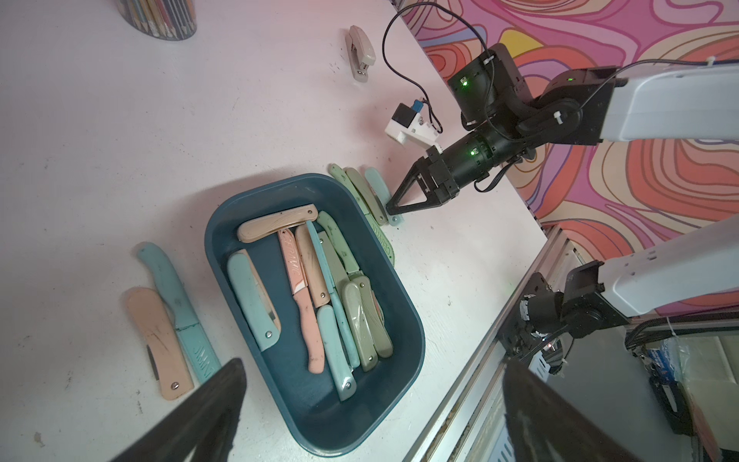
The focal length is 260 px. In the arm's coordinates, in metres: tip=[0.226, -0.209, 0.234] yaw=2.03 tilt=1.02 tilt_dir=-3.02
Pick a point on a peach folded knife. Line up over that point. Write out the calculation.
Peach folded knife: at (157, 340)
Going straight down, the gripper lands at: (271, 369)
Gap right in the picture: about -0.101 m
Gap up in the picture: about 0.022 m
Picture right, in the arm's axes = (cos(yaw), sin(yaw)) = (cos(2.03), sin(2.03)) = (-0.443, 0.896)
Picture up, in the arm's axes = (-sin(yaw), cos(yaw)) = (-0.896, -0.443)
Move = gap right * picture right + gap up * picture up = -0.101 * (-0.443, 0.896) + 0.022 * (-0.896, -0.443) = (0.025, -0.100) m
Target = tip + move = (0.226, -0.209) + (0.025, -0.100) = (0.251, -0.309) m
Length of the move = sqrt(0.025^2 + (-0.100)^2) = 0.103 m
Already lined up (within 0.02 m)? 0.103 >= 0.02, so no
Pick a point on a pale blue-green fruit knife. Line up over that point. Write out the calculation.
Pale blue-green fruit knife: at (377, 183)
Going straight down, the gripper lands at: (271, 369)
Gap right in the picture: about 0.120 m
Gap up in the picture: about 0.245 m
Picture right, in the arm's axes = (cos(yaw), sin(yaw)) = (cos(2.03), sin(2.03)) = (-0.443, 0.896)
Picture up, in the arm's axes = (-sin(yaw), cos(yaw)) = (-0.896, -0.443)
Move = gap right * picture right + gap up * picture up = 0.120 * (-0.443, 0.896) + 0.245 * (-0.896, -0.443) = (-0.273, -0.001) m
Target = tip + move = (0.226, -0.209) + (-0.273, -0.001) = (-0.047, -0.210) m
Length of the move = sqrt((-0.273)^2 + (-0.001)^2) = 0.273 m
Already lined up (within 0.02 m)? 0.273 >= 0.02, so no
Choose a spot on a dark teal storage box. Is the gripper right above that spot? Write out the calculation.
Dark teal storage box: at (320, 416)
Going straight down, the gripper lands at: (271, 369)
Gap right in the picture: about 0.053 m
Gap up in the picture: about -0.040 m
Picture right, in the arm's axes = (cos(yaw), sin(yaw)) = (cos(2.03), sin(2.03)) = (-0.443, 0.896)
Picture up, in the arm's axes = (-sin(yaw), cos(yaw)) = (-0.896, -0.443)
Move = gap right * picture right + gap up * picture up = 0.053 * (-0.443, 0.896) + (-0.040) * (-0.896, -0.443) = (0.012, 0.065) m
Target = tip + move = (0.226, -0.209) + (0.012, 0.065) = (0.238, -0.144) m
Length of the move = sqrt(0.012^2 + 0.065^2) = 0.066 m
Lined up (within 0.02 m)? 0.066 >= 0.02, so no
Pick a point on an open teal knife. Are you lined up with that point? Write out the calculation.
Open teal knife: at (176, 300)
Going straight down, the gripper lands at: (271, 369)
Gap right in the picture: about -0.096 m
Gap up in the picture: about 0.055 m
Picture right, in the arm's axes = (cos(yaw), sin(yaw)) = (cos(2.03), sin(2.03)) = (-0.443, 0.896)
Picture up, in the arm's axes = (-sin(yaw), cos(yaw)) = (-0.896, -0.443)
Move = gap right * picture right + gap up * picture up = -0.096 * (-0.443, 0.896) + 0.055 * (-0.896, -0.443) = (-0.007, -0.110) m
Target = tip + move = (0.226, -0.209) + (-0.007, -0.110) = (0.219, -0.319) m
Length of the move = sqrt((-0.007)^2 + (-0.110)^2) = 0.110 m
Lined up (within 0.02 m)? 0.110 >= 0.02, so no
